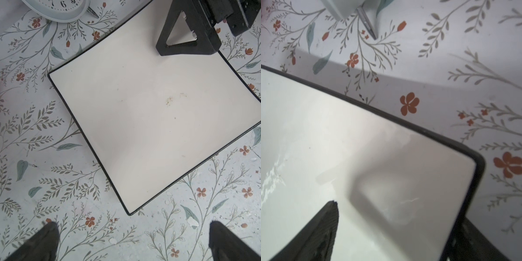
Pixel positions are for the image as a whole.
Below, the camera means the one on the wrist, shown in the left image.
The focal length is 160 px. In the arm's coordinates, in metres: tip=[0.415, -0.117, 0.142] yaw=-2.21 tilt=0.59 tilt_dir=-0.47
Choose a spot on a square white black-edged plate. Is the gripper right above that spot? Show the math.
Square white black-edged plate: at (156, 117)
Where the gripper would land: (144, 190)
Error right in the picture ≈ 0.018 m
Error up in the picture ≈ 0.095 m
Picture right, in the arm's axes = (cos(yaw), sin(yaw)) = (cos(-2.21), sin(-2.21)) = (-0.597, -0.803)
Picture up, in the arm's axes = (-sin(yaw), cos(yaw)) = (0.803, -0.597)
Move = error right * picture right + error up * picture up = 0.018 * (-0.597, -0.803) + 0.095 * (0.803, -0.597) = (0.066, -0.071) m
Target = tip + move = (0.415, -0.117) + (0.066, -0.071) = (0.481, -0.188) m
Length of the move = sqrt(0.066^2 + (-0.071)^2) = 0.097 m
Lined up (within 0.02 m)? 0.097 >= 0.02, so no
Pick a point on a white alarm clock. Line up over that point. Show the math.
White alarm clock: at (60, 9)
Where the gripper would land: (144, 190)
Error right in the picture ≈ -0.124 m
Error up in the picture ≈ 0.253 m
Picture right, in the arm's axes = (cos(yaw), sin(yaw)) = (cos(-2.21), sin(-2.21)) = (-0.597, -0.803)
Picture up, in the arm's axes = (-sin(yaw), cos(yaw)) = (0.803, -0.597)
Move = error right * picture right + error up * picture up = -0.124 * (-0.597, -0.803) + 0.253 * (0.803, -0.597) = (0.277, -0.051) m
Target = tip + move = (0.415, -0.117) + (0.277, -0.051) = (0.692, -0.168) m
Length of the move = sqrt(0.277^2 + (-0.051)^2) = 0.282 m
Lined up before moving (within 0.02 m)? 0.282 >= 0.02, so no
